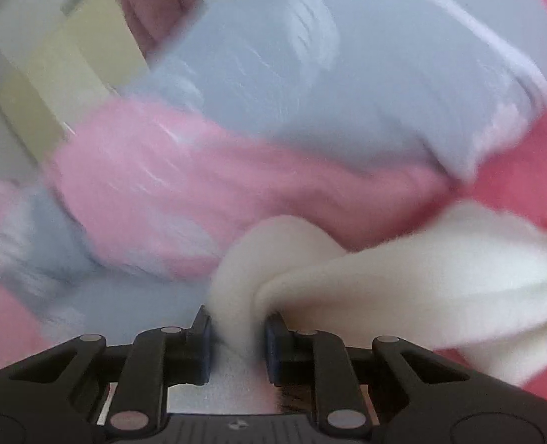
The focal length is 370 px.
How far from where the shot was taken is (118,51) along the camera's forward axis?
5.622ft

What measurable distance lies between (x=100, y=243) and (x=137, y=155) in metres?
0.104

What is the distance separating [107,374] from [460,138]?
0.244 meters

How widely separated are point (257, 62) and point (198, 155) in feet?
0.226

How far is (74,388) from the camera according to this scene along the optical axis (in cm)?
6.2

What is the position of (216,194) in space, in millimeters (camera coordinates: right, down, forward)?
(-38, -18, 250)

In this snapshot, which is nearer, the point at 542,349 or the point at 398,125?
the point at 542,349

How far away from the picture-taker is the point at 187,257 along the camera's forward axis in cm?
27.6

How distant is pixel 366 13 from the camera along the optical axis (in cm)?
19.6

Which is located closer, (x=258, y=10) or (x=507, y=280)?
(x=507, y=280)

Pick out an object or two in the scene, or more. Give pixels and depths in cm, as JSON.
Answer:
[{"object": "pale cabinet", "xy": [63, 73], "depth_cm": 174.0}, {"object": "grey-blue panel", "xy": [367, 58], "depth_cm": 20.3}]

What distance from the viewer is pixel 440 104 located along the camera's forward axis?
0.713ft

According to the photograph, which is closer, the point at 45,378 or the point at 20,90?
the point at 45,378

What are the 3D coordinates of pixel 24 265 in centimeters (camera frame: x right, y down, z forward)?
(-25.5, 4.5, 32.3)

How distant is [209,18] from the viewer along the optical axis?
0.685 ft

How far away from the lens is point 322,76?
0.206 metres

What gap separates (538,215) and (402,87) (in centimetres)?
11.7

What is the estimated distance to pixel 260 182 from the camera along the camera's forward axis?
246 mm
